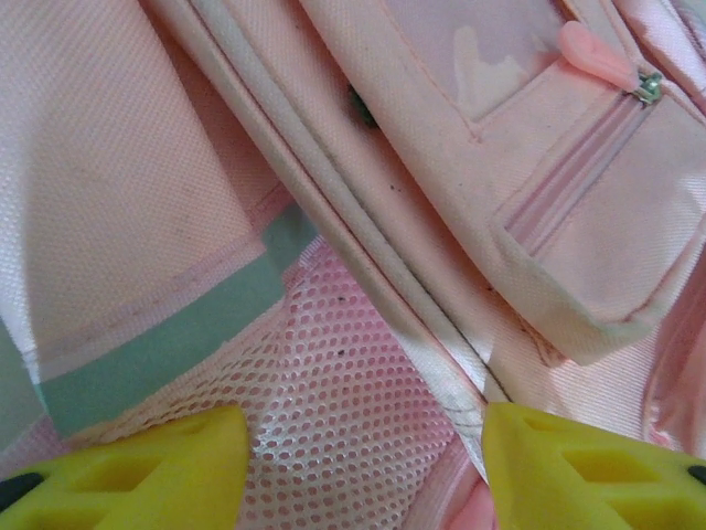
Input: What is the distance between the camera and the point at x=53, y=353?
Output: ~2.7 inches
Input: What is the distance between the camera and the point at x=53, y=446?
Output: ~2.9 inches
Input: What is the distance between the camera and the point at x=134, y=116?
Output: ~3.0 inches
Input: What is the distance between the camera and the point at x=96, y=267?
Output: ~2.8 inches
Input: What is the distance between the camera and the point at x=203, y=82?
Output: ~3.4 inches
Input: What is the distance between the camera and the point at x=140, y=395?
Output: ~3.0 inches
